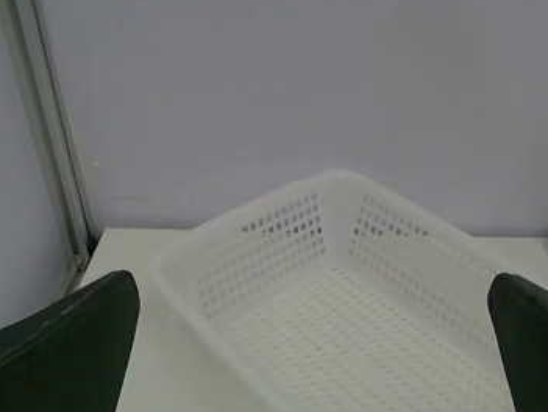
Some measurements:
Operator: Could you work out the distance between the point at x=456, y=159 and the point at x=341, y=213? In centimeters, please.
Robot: I get 14.8cm.
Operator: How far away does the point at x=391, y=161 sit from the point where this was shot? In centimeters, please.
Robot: It's about 69.4cm away.
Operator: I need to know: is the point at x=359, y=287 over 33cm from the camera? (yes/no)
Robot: yes
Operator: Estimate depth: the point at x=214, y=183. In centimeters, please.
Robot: That's 72.8cm.
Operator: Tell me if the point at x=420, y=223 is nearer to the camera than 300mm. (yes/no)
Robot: no
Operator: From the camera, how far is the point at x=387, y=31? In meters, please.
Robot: About 0.603m.
